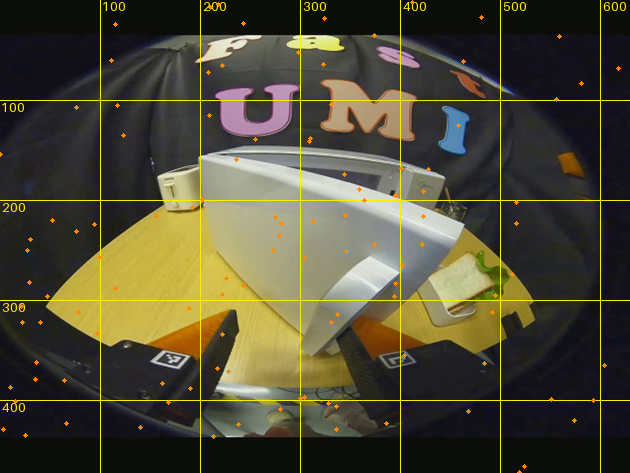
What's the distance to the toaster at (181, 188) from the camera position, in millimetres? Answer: Looking through the camera, the toaster at (181, 188) is about 533 millimeters away.
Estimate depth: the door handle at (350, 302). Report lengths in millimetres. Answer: The z-distance from the camera to the door handle at (350, 302) is 106 millimeters.
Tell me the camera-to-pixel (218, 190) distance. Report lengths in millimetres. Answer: The estimated depth of pixel (218, 190) from the camera is 246 millimeters.
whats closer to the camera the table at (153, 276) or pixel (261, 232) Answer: Between the table at (153, 276) and pixel (261, 232), the one more in the foreground is pixel (261, 232).
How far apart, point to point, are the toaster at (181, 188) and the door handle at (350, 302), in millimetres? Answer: Measured point to point, the toaster at (181, 188) and the door handle at (350, 302) are 639 millimeters apart.
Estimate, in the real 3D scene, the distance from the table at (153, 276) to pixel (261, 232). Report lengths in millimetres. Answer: The table at (153, 276) and pixel (261, 232) are 278 millimeters apart.
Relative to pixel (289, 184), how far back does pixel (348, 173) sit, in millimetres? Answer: The depth gap between pixel (289, 184) and the farther pixel (348, 173) is 204 millimeters.
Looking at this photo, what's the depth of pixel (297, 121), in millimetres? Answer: The camera sees pixel (297, 121) at a depth of 632 millimeters.
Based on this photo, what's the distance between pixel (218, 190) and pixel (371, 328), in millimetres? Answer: Taking depth into account, pixel (218, 190) and pixel (371, 328) are 246 millimeters apart.
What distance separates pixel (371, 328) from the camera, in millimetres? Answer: The camera sees pixel (371, 328) at a depth of 113 millimeters.
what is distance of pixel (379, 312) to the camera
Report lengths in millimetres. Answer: The z-distance from the camera to pixel (379, 312) is 131 millimeters.
